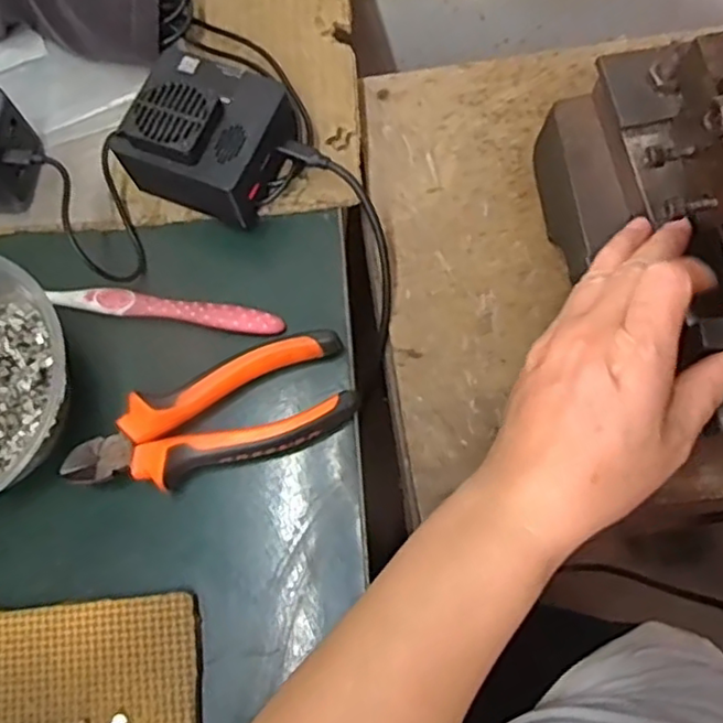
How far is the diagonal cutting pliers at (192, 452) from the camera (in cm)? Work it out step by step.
Edge pixels: (72, 451), (340, 352)
Physical size across the line of sight ≈ 15.0 cm
Size in pixels = √((340 - 72)² + (451 - 352)²) = 286 px
Focal length ≈ 700 px
Distance = focal length × physical size / size in pixels = 700 × 15.0 / 286 = 36.7 cm
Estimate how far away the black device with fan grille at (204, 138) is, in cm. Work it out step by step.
Edge pixels: (135, 97), (280, 169)
Physical size across the line of sight ≈ 9.1 cm
Size in pixels = √((280 - 135)² + (169 - 97)²) = 162 px
Distance = focal length × physical size / size in pixels = 700 × 9.1 / 162 = 39.3 cm
